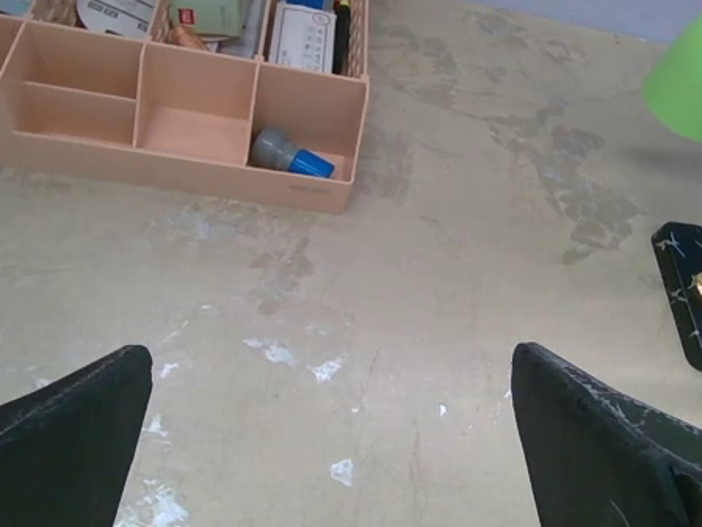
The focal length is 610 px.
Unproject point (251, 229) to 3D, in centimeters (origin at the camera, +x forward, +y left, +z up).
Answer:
(47.7, 7.7, 2.6)

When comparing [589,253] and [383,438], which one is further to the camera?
[589,253]

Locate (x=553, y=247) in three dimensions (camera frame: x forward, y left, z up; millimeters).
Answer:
(532, -178, 15)

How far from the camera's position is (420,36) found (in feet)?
2.090

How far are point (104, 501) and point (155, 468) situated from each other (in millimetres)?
278

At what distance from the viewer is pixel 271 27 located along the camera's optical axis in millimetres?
547

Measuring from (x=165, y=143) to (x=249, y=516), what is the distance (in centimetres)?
27.8

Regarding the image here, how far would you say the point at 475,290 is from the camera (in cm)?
49.2

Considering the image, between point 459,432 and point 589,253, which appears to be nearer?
point 459,432

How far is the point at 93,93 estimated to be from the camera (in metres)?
0.433

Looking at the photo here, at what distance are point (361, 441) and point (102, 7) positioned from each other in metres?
0.422

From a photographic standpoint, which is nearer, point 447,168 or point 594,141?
point 447,168

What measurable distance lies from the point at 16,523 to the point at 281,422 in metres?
0.324

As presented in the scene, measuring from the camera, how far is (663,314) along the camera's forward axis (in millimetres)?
520

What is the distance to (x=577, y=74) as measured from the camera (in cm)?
66.1

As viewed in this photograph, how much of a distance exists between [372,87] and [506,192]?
0.164 metres

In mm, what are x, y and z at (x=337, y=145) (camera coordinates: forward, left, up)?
(503, 11, 98)

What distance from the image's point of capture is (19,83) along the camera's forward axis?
1.371ft

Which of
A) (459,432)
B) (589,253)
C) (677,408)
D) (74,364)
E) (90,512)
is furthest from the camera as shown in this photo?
(589,253)

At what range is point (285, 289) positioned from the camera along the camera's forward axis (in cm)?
45.7

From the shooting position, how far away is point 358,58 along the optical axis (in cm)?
48.6

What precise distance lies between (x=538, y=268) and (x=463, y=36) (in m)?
0.286

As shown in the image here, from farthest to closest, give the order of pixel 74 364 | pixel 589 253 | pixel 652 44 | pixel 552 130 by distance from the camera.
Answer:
1. pixel 652 44
2. pixel 552 130
3. pixel 589 253
4. pixel 74 364
